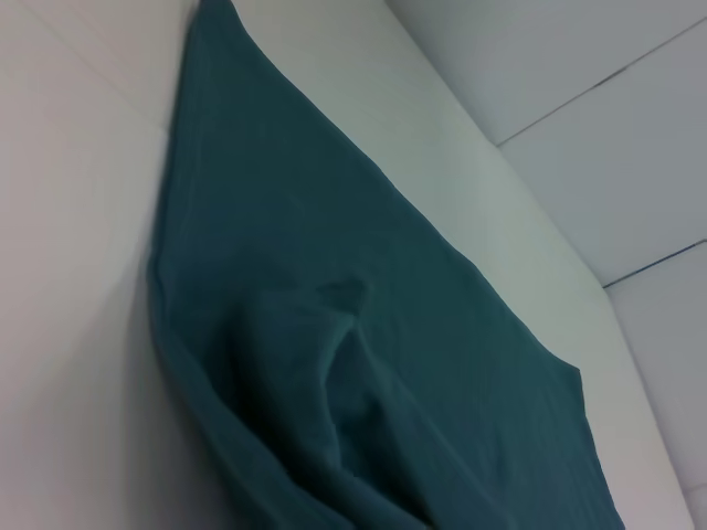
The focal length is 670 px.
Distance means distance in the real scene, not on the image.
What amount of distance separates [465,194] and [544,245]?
25.3 centimetres

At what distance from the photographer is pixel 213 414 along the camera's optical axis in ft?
0.803

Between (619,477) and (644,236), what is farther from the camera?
(644,236)

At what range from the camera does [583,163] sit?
0.970 m

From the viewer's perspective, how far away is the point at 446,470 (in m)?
0.370

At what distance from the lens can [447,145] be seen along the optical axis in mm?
736

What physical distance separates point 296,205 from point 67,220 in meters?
0.159

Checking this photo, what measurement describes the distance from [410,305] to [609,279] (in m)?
0.803

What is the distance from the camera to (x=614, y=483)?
66.1 centimetres

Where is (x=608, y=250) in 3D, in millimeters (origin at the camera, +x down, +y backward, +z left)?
(-32, -1096, -423)

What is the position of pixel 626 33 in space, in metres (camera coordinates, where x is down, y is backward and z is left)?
(-0.290, -0.834, -0.344)

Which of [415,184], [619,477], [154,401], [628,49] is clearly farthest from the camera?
[628,49]

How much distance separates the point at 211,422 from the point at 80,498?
0.184ft

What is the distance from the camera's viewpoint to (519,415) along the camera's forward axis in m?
0.526

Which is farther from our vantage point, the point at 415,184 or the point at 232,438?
the point at 415,184

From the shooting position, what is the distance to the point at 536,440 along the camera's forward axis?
53.1 centimetres

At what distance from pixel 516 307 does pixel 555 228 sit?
1.352 ft

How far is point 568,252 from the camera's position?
1034mm

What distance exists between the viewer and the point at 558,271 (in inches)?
35.75

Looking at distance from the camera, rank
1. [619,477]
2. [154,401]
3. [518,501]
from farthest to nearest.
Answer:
[619,477] > [518,501] > [154,401]

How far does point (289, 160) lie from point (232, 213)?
88 millimetres

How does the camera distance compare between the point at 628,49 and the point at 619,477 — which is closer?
the point at 619,477

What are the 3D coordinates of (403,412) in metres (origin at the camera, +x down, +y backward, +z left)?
(0.076, -0.357, -0.031)
